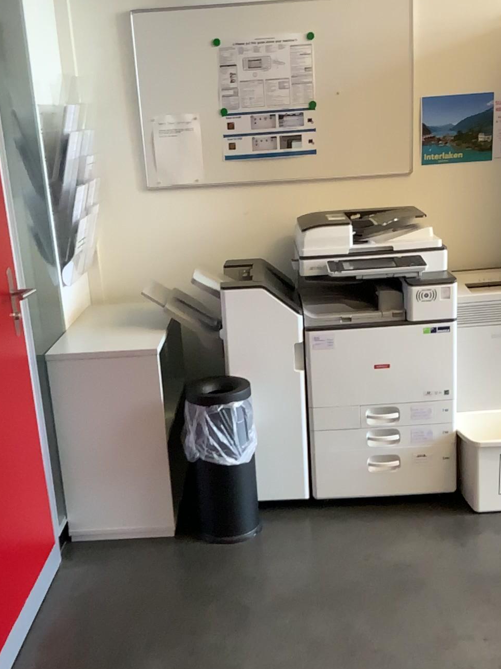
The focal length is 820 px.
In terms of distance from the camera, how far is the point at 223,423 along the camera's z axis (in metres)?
3.06

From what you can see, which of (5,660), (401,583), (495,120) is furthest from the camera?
(495,120)

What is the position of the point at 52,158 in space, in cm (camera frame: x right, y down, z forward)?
(-84, -74, 350)

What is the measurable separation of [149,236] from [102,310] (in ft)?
1.34

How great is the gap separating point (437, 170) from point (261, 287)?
1059 mm

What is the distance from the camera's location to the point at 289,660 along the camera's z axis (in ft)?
8.02

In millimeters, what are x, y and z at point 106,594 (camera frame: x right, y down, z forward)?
(-500, 903, 2847)

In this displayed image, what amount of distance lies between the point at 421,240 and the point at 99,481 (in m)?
1.58

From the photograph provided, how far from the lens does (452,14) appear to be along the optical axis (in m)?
3.53

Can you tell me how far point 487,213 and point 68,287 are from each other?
6.35ft

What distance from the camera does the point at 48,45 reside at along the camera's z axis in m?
3.48

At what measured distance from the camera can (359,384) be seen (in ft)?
10.6

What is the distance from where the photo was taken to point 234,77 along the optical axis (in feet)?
11.8

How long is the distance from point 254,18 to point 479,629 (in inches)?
101

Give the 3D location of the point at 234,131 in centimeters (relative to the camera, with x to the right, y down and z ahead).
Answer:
(-7, -90, 367)

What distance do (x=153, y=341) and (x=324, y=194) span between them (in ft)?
3.80

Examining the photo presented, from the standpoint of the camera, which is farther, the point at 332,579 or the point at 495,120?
the point at 495,120

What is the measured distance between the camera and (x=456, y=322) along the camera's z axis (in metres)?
3.29

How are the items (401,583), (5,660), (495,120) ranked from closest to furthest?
(5,660)
(401,583)
(495,120)

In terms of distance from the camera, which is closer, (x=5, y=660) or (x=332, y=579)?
(x=5, y=660)

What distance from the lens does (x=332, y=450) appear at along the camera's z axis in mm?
3312

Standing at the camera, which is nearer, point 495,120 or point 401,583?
point 401,583

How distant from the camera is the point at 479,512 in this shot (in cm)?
323
